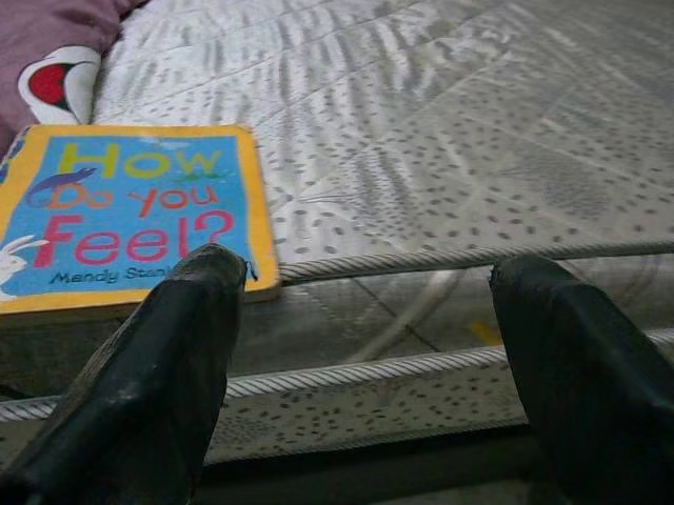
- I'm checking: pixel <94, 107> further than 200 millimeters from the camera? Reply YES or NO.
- YES
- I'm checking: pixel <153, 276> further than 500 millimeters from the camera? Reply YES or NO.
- NO
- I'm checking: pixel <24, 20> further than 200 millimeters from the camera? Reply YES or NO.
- YES
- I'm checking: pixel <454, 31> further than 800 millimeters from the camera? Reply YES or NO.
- NO
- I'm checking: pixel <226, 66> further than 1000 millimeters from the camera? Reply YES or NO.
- NO
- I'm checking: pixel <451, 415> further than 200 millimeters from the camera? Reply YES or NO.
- YES
